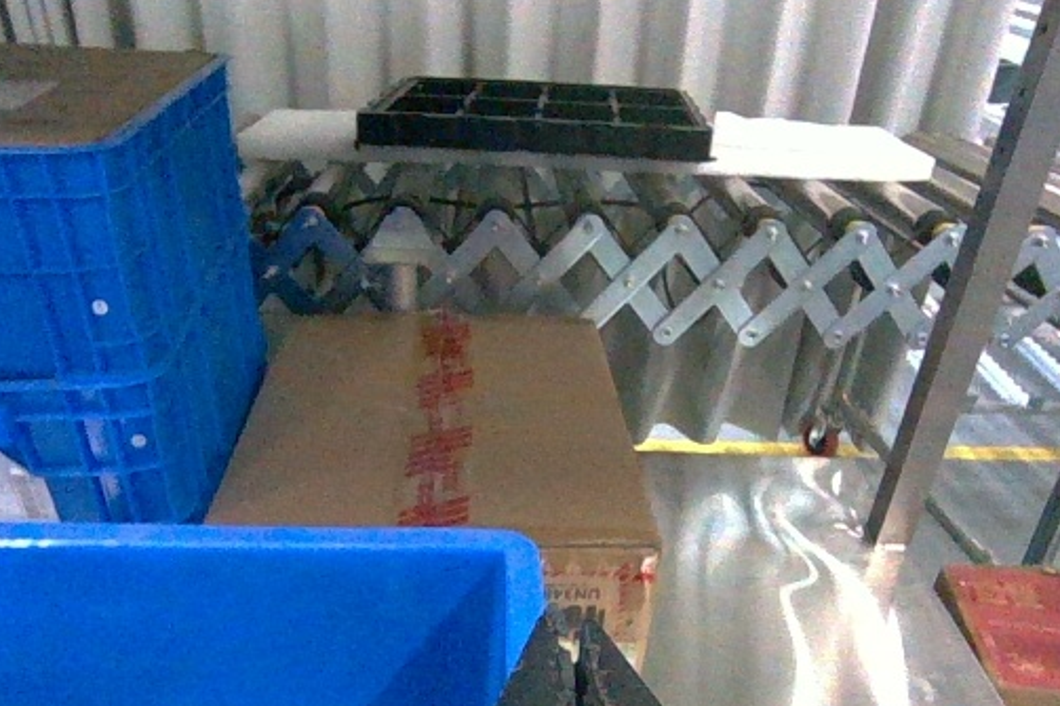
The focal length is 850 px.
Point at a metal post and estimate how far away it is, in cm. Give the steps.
Position in the image: (978, 245)
Edges: (963, 240), (1014, 259)
Size in pixels = sqrt((1014 - 963)**2 + (259 - 240)**2) = 54 px
Actual size ~ 4.8 cm
Distance from the camera = focal length * actual size / size in pixels = 850 * 4.8 / 54 = 75.6 cm
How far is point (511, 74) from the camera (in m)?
1.491
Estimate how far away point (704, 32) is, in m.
1.441
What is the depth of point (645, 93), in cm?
128.1
